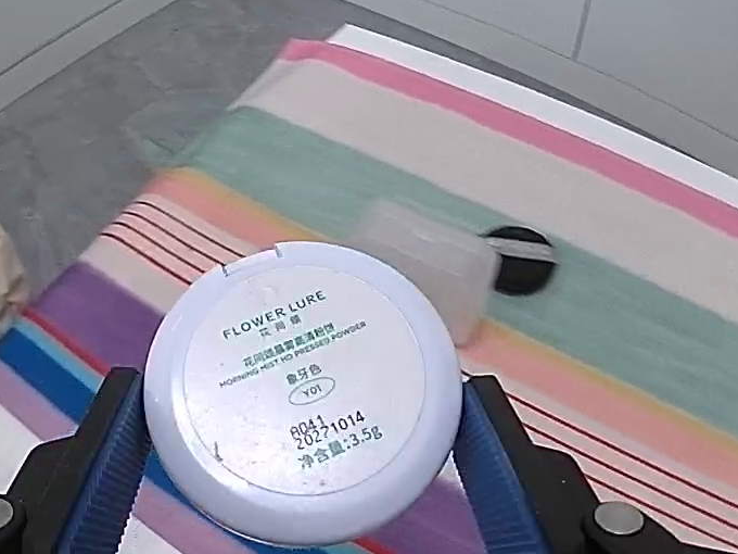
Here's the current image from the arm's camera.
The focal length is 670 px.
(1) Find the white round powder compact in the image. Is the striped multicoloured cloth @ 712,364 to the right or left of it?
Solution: right
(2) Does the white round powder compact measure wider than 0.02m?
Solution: yes
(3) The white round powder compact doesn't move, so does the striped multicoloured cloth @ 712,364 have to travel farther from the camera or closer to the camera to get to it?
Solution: closer
